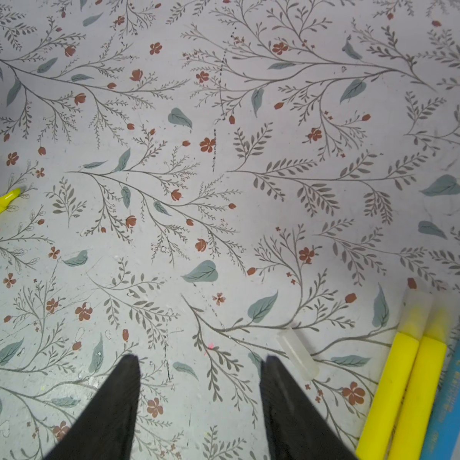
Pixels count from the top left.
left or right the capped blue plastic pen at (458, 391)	Right.
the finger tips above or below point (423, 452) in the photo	Above.
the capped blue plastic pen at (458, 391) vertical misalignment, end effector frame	10cm down.
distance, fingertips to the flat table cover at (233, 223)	17cm.
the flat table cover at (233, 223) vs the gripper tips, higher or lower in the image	Higher.
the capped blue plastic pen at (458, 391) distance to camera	19cm.
